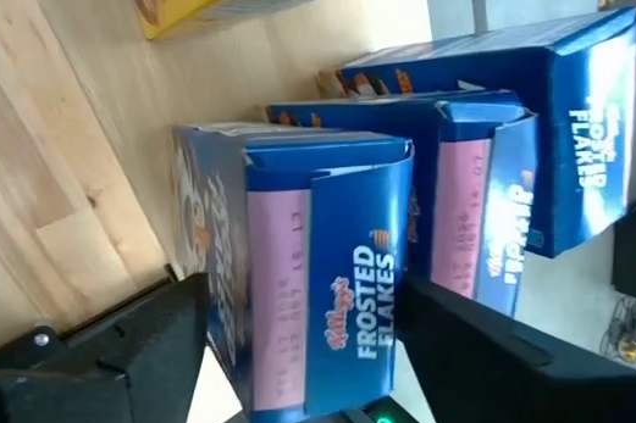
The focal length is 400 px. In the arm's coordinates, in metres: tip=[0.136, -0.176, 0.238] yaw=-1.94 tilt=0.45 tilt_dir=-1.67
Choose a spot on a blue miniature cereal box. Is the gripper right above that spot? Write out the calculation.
Blue miniature cereal box: at (469, 128)
Where the gripper would land: (307, 287)
Offset right in the picture ~ 0.037 m
Offset up in the picture ~ 0.043 m
Picture right, in the arm's axes = (cos(yaw), sin(yaw)) = (cos(-1.94), sin(-1.94)) = (-0.361, -0.933)
Picture up, in the arm's axes = (-sin(yaw), cos(yaw)) = (0.933, -0.361)
Move = offset right * picture right + offset up * picture up = 0.037 * (-0.361, -0.933) + 0.043 * (0.933, -0.361) = (0.027, -0.050) m
Goal = tip + move = (0.136, -0.176) + (0.027, -0.050) = (0.163, -0.226) m
Distance to move = sqrt(0.027**2 + (-0.050)**2) = 0.057 m
Lined up (within 0.02 m)? 0.057 >= 0.02, so no
